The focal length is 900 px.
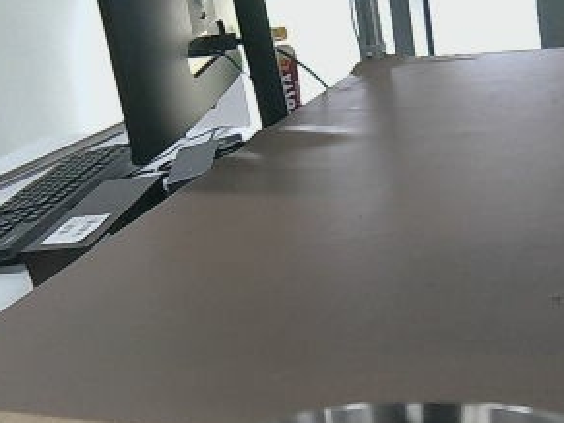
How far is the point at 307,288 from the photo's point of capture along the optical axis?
26.99 inches

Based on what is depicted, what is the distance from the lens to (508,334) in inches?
22.16

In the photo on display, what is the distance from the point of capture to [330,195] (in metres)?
0.88

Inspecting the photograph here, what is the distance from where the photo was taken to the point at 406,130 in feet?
3.42

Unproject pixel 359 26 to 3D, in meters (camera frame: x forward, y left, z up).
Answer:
(1.389, -0.119, 0.280)

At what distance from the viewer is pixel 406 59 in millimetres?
1413

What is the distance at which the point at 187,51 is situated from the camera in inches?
44.07

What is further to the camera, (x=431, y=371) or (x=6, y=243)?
(x=6, y=243)

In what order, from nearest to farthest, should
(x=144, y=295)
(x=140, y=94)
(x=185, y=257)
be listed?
(x=144, y=295)
(x=185, y=257)
(x=140, y=94)

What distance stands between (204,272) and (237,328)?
117 millimetres

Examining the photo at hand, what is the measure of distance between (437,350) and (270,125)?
0.65m

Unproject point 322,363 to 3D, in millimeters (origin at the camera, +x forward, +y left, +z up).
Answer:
(572, -26, -98)

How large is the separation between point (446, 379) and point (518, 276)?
14.2 cm

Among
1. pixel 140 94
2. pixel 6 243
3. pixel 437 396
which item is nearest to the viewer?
pixel 437 396

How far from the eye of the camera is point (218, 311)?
677 mm

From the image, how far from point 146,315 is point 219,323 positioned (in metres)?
0.07

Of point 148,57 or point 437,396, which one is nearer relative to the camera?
point 437,396

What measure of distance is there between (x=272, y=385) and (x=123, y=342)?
0.482 feet

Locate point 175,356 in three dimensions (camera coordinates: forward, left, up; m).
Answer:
(0.622, 0.073, -0.100)

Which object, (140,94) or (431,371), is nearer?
(431,371)

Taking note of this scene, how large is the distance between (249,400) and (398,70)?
2.910 ft

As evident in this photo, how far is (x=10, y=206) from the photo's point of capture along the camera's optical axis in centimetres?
130.2

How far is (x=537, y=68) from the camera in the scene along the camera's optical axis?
47.96 inches
